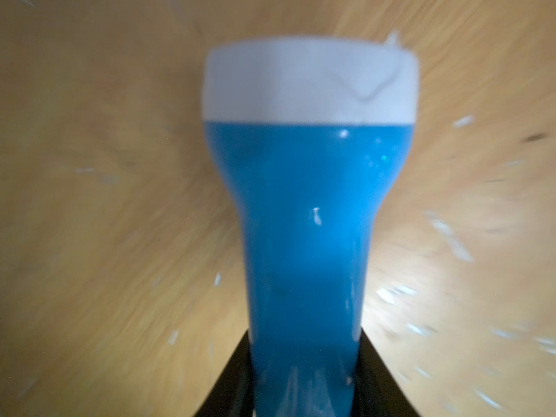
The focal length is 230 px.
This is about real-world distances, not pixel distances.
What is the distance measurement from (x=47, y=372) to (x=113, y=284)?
0.083 m

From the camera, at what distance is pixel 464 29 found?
0.318 feet

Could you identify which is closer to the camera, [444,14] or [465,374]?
[444,14]

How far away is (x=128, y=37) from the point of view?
0.124 meters

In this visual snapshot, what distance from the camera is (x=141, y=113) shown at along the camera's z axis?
0.129m

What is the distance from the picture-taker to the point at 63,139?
0.139m

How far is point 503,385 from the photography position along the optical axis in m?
0.120

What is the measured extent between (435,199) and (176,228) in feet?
0.452

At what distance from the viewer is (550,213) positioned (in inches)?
4.04

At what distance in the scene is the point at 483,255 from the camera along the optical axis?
11.1 centimetres

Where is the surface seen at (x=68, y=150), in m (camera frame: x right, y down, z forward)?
(-0.116, -0.030, 0.139)

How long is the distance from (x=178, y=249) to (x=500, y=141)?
17.2cm

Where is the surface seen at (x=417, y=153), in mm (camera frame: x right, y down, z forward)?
(68, -25, 108)

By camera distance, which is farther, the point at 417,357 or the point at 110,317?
the point at 110,317

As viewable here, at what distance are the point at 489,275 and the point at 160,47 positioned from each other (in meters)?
0.199

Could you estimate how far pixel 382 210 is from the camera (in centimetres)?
11.5

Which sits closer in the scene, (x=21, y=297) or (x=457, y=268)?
(x=457, y=268)

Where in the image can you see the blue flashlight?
(304, 216)
